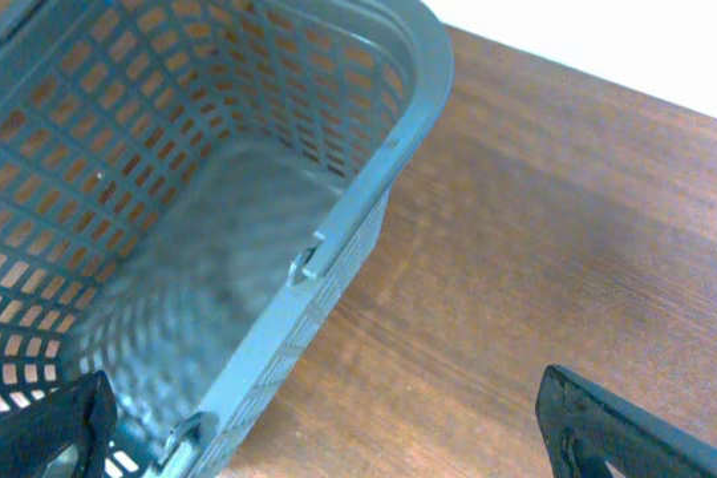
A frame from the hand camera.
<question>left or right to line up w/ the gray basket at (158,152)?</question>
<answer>left</answer>
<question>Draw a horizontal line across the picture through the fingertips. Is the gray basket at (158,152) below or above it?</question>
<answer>above</answer>
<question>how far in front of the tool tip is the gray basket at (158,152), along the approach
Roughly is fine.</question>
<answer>around 38cm</answer>
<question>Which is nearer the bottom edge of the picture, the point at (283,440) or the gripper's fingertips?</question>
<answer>the point at (283,440)</answer>
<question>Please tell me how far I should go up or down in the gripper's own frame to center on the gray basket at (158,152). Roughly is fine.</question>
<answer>5cm down</answer>
